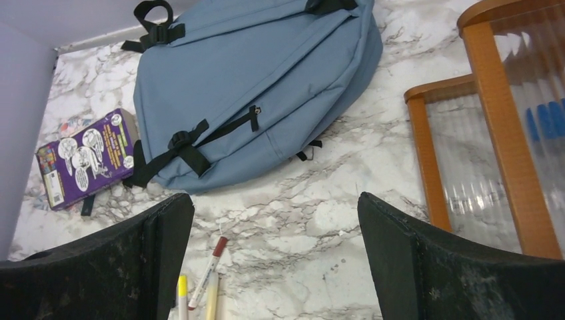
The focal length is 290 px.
the surface at (341, 258)-the surface at (121, 75) closer to camera = the surface at (341, 258)
shallower of the surface at (214, 236) and the surface at (547, 145) = the surface at (547, 145)
the surface at (193, 98) range from camera = 48.5 cm
measured depth of the surface at (60, 283) = 6.2 cm
sensor-to-surface at (280, 60) distance = 43.4 cm
the surface at (214, 236) / the surface at (60, 283) distance = 42.2 cm
